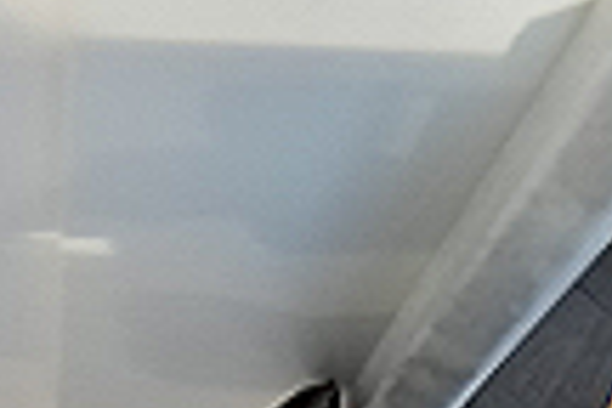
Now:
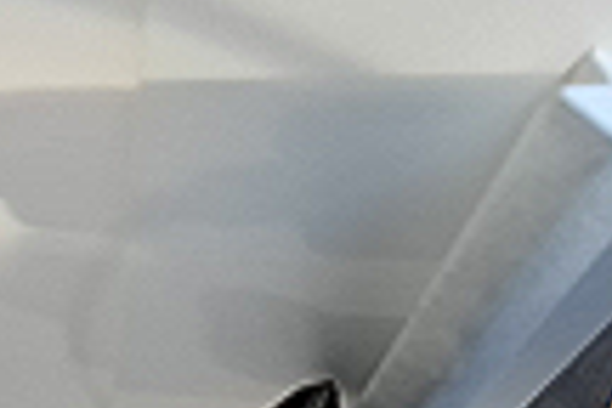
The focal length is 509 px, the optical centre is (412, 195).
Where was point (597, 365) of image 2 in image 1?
[586, 381]
